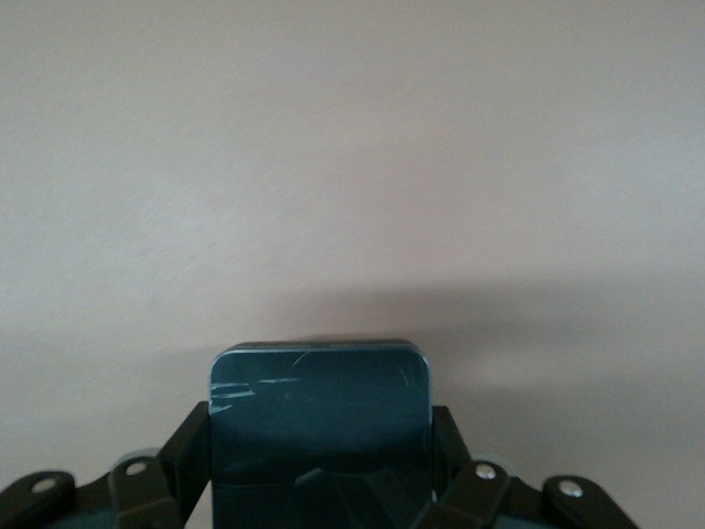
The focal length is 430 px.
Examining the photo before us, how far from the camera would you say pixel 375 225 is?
0.638 feet

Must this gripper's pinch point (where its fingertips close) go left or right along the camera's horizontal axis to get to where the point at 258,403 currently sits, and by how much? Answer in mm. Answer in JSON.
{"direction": "left", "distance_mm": 22}

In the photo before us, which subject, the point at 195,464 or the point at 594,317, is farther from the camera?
the point at 594,317

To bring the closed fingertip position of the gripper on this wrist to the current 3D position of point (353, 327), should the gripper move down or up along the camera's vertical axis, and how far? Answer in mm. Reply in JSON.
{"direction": "up", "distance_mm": 32}

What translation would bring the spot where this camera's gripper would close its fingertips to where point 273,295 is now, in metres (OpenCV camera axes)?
(-0.026, -0.046, 0.031)

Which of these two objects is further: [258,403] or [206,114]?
[206,114]

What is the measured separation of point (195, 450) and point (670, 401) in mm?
205

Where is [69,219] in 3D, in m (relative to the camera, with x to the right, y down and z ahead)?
(-0.131, -0.021, 0.194)

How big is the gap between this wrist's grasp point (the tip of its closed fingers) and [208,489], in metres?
0.064

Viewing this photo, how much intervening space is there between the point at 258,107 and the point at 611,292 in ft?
0.601

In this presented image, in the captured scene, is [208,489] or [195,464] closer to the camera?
[195,464]

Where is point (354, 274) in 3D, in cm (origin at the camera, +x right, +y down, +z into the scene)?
(-0.1, 0.4, 19.5)

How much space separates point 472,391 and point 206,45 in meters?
0.200

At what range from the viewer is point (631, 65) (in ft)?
0.636

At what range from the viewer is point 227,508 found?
14.1cm

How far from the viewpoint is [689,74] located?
0.194 metres

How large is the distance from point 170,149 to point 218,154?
0.89 inches

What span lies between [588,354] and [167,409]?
7.68 inches

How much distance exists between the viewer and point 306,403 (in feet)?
0.466

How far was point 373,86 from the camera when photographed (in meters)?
0.194

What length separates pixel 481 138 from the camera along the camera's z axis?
194 millimetres

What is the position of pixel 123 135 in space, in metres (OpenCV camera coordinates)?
(-0.106, -0.060, 0.194)

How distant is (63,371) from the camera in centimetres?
19.5

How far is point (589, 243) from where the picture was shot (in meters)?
0.195
